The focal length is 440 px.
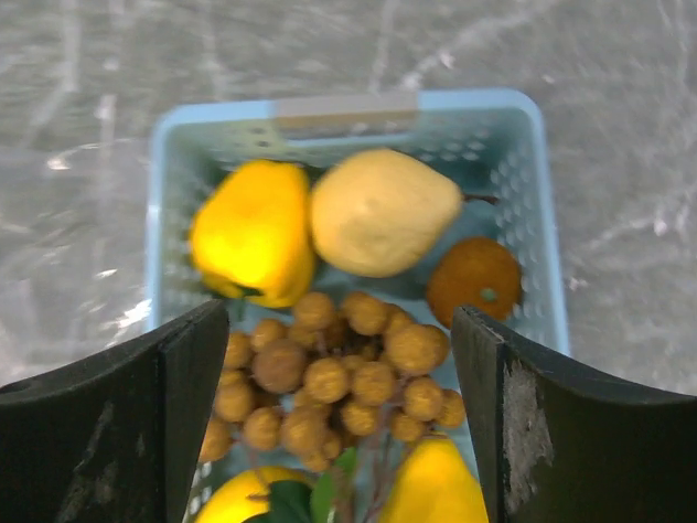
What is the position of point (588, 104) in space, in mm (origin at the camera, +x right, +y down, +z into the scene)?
(178, -117, 315)

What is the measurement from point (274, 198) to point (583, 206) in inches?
8.55

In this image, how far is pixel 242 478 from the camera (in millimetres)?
235

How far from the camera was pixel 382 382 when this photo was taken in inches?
8.47

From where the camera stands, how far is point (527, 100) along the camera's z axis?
229mm

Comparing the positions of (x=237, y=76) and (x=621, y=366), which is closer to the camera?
(x=621, y=366)

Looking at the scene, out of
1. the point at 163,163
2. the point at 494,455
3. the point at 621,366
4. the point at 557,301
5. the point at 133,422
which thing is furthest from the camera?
the point at 621,366

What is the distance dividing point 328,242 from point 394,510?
152mm

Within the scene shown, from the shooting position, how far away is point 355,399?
0.724 feet

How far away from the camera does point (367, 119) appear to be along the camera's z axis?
9.45 inches

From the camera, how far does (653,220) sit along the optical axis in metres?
0.30

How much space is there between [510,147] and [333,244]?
0.12 m

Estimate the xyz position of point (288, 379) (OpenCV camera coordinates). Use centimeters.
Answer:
(-3.1, 6.0, 22.4)

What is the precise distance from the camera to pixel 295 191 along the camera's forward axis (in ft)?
0.84

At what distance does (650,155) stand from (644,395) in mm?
315

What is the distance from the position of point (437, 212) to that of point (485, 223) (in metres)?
0.07

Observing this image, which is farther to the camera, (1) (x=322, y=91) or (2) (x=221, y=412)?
(1) (x=322, y=91)

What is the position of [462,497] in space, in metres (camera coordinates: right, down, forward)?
(0.062, 0.129, 0.235)

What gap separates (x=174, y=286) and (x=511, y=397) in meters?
0.20

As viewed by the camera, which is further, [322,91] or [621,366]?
[322,91]

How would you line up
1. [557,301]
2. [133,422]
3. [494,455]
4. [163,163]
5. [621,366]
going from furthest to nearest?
1. [621,366]
2. [163,163]
3. [557,301]
4. [494,455]
5. [133,422]

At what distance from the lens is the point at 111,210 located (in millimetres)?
319

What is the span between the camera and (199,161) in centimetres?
27.0
